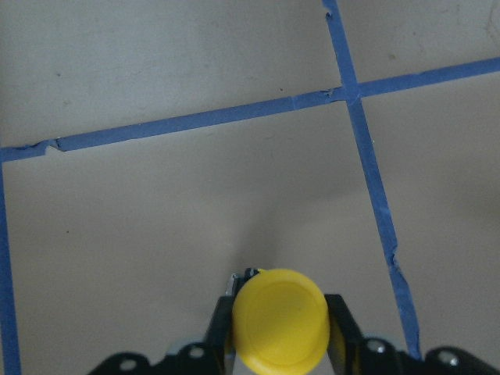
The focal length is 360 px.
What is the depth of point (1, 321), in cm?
22.4
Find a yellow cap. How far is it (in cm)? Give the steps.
Position in the image: (280, 308)
Edge pixels: (233, 322), (328, 322)
Apparent size = 328 − 233 = 95 px
Real size ≈ 3.8 cm
Distance = focal length × real size ÷ apparent size = 360 × 3.8 ÷ 95 = 14.4 cm
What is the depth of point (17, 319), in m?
0.224
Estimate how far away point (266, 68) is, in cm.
24.9
